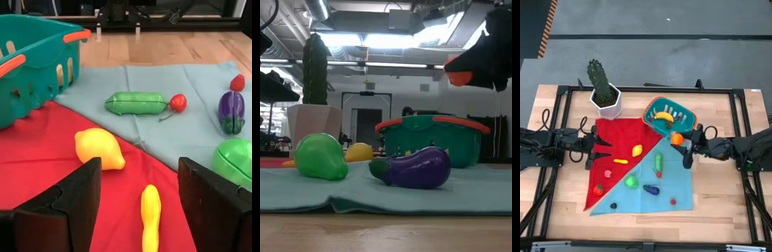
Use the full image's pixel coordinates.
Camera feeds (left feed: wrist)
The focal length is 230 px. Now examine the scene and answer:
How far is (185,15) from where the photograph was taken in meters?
0.678

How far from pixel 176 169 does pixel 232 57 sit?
1.234 feet

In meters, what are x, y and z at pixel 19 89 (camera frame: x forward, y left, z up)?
(0.278, 0.133, 0.046)

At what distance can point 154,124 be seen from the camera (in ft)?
1.007

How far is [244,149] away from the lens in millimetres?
214

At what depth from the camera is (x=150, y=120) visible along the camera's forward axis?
1.035ft

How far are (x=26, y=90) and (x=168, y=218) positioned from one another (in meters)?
0.228

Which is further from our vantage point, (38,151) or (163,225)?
(38,151)

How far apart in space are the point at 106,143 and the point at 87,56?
32.0 cm

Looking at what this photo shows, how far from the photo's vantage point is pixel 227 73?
429mm

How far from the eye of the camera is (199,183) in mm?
81

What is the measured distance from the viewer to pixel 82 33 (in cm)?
32.8

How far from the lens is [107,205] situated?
208 mm

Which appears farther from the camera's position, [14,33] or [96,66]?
[96,66]

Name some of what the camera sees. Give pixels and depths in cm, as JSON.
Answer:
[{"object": "green pear", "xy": [239, 160], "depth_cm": 21.1}, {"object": "thin yellow vegetable", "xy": [150, 215], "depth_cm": 19.3}, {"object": "purple eggplant", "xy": [232, 111], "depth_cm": 29.3}, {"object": "green cucumber", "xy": [136, 103], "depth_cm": 31.3}, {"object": "strawberry", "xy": [237, 82], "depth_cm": 37.5}, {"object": "lemon", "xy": [98, 148], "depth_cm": 23.0}]

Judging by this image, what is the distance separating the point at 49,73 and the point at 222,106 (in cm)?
24.1

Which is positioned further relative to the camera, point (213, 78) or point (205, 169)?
point (213, 78)

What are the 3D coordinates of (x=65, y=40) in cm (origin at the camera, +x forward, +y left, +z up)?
(30.4, 8.2, 11.6)
